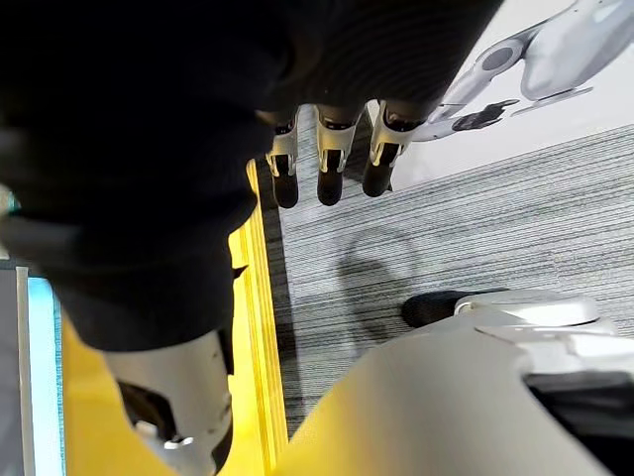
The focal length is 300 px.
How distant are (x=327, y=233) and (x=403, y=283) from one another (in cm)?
18.1

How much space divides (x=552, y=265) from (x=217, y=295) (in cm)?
56.9

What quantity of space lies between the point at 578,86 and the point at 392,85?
0.435 m

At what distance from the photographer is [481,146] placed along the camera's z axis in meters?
0.451

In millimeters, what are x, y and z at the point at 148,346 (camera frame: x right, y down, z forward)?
(-32, 19, 60)

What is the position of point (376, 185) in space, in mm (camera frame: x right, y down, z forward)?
(38, -35, 162)

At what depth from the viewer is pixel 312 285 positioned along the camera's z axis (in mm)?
624

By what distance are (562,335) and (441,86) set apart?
10.3 cm

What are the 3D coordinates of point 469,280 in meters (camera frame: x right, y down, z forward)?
(0.275, 0.051, 0.508)

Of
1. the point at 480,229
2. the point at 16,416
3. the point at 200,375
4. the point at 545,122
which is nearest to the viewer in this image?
the point at 200,375

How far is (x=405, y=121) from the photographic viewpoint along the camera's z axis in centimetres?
10.9

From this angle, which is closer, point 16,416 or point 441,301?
point 441,301

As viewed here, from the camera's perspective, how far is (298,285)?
25.05 inches

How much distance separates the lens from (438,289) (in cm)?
52.6

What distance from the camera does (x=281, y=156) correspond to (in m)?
0.143

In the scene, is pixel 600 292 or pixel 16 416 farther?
pixel 16 416

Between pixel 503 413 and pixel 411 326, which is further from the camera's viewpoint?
pixel 411 326

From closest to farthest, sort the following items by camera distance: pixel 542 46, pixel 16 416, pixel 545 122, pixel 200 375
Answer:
pixel 200 375 → pixel 542 46 → pixel 545 122 → pixel 16 416

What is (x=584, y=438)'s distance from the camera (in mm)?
78

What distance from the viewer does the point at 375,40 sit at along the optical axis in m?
0.057

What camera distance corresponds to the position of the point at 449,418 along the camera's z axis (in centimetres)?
7.8

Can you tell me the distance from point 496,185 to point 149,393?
58.3 centimetres

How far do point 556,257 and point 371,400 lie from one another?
1.795 ft
